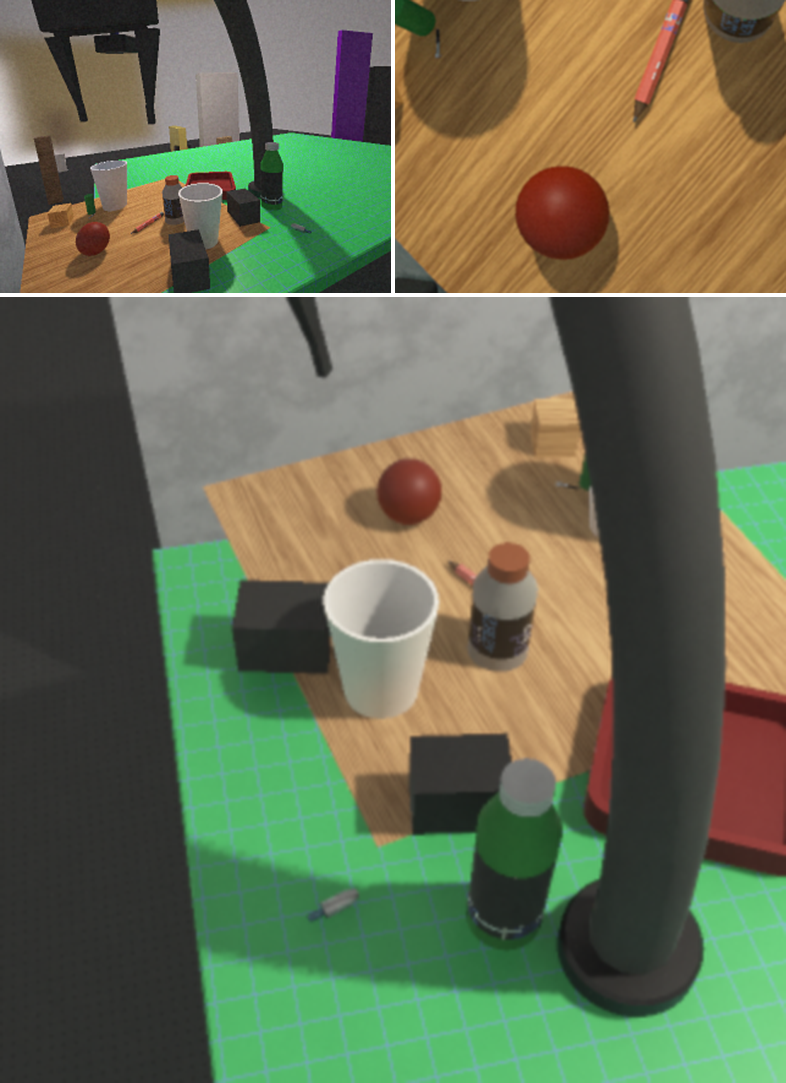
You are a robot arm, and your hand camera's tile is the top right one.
the ball located at [562, 213] distance from viewpoint = 29 centimeters
camera depth of the cylinder located at [406, 13] = 33 centimeters
camera range to the pencil located at [661, 50] = 33 centimeters
depth of the bolt located at [438, 44] = 36 centimeters
point [547, 239] camera range = 29 centimeters
measured depth of point [778, 290] = 32 centimeters
point [654, 194] camera range = 34 centimeters
